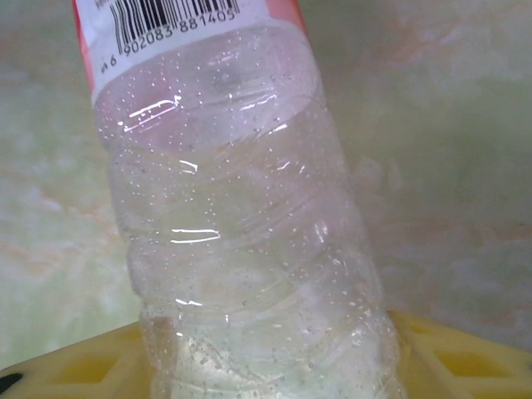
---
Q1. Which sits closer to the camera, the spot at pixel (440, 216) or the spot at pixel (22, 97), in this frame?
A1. The nearer one is the spot at pixel (440, 216).

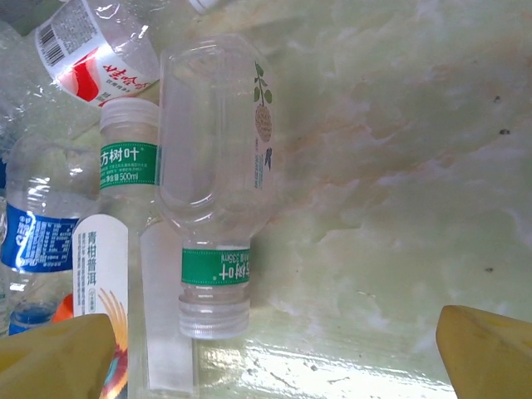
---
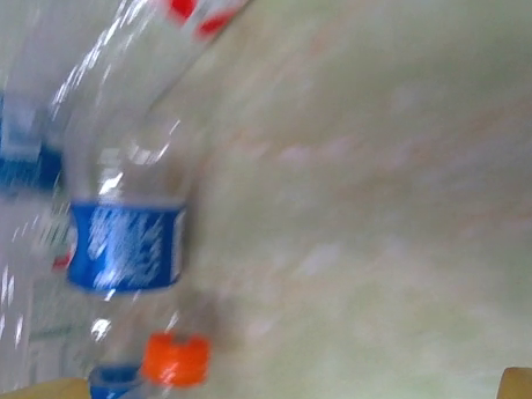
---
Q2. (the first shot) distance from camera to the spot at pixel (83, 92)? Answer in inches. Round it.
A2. Maybe 10 inches.

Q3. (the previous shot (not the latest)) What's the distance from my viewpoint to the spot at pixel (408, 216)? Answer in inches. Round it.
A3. Roughly 7 inches from the viewpoint.

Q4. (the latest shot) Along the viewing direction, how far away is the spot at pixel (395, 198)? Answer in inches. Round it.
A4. 8 inches, roughly.

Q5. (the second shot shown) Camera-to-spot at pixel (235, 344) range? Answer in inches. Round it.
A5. 8 inches, roughly.

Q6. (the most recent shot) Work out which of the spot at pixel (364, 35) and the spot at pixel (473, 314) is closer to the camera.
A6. The spot at pixel (473, 314) is the nearer one.

